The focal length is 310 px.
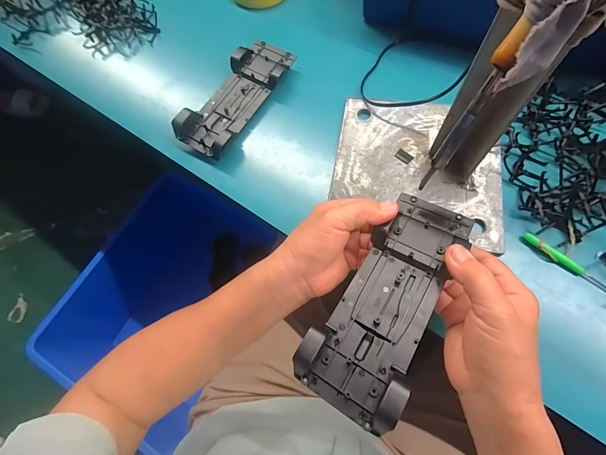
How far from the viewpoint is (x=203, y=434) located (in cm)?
40.7

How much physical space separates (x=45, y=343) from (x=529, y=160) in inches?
41.93

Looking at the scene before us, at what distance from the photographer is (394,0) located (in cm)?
41.9

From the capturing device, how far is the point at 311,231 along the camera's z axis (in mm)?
268

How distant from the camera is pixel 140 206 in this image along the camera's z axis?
888mm

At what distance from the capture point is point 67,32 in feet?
1.69

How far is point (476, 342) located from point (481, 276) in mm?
47

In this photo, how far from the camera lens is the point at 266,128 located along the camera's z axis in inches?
16.70

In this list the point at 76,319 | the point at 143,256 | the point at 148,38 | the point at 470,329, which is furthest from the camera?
the point at 143,256

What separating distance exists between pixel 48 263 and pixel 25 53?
3.473ft

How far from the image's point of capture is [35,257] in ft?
4.12

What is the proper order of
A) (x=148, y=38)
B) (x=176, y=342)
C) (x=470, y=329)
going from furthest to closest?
(x=148, y=38) → (x=176, y=342) → (x=470, y=329)

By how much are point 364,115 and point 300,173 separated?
119mm

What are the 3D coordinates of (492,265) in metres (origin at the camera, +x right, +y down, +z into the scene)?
(0.160, 0.032, 0.261)

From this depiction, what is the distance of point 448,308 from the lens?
285mm

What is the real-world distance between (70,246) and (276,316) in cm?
133.9

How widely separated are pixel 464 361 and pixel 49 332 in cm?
94.8

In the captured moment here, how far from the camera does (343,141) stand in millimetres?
398

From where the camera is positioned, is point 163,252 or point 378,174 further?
point 163,252

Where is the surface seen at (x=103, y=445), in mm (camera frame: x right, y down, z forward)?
(-154, 168, 252)

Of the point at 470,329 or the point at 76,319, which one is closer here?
the point at 470,329

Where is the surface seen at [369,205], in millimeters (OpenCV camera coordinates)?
(59, -20, 274)

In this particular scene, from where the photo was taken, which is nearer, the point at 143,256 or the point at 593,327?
the point at 593,327
